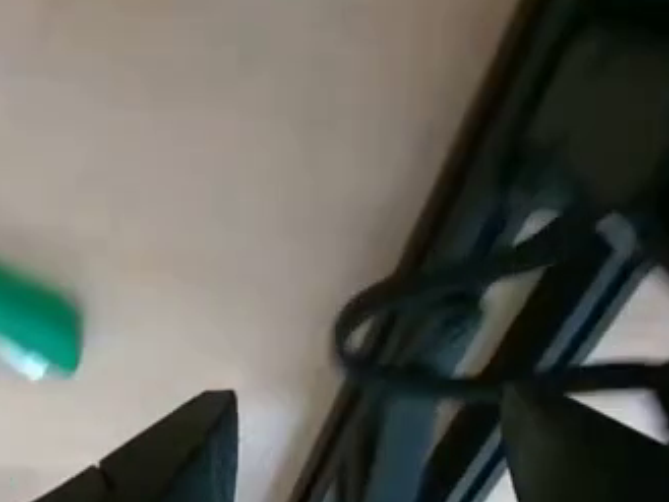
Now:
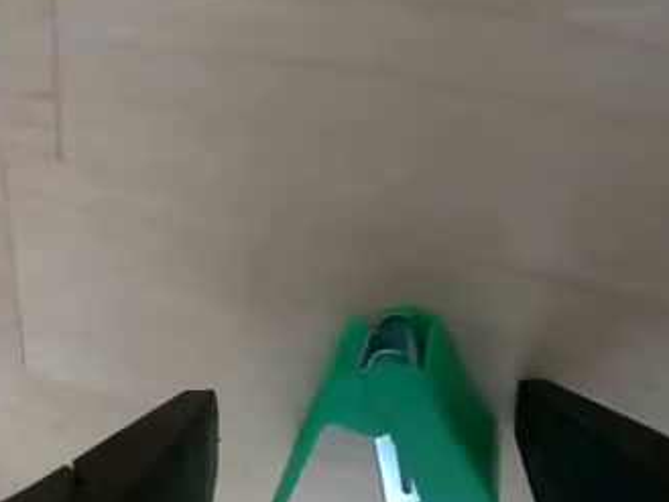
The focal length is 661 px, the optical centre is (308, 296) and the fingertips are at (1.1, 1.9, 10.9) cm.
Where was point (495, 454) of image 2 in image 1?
[59, 302]
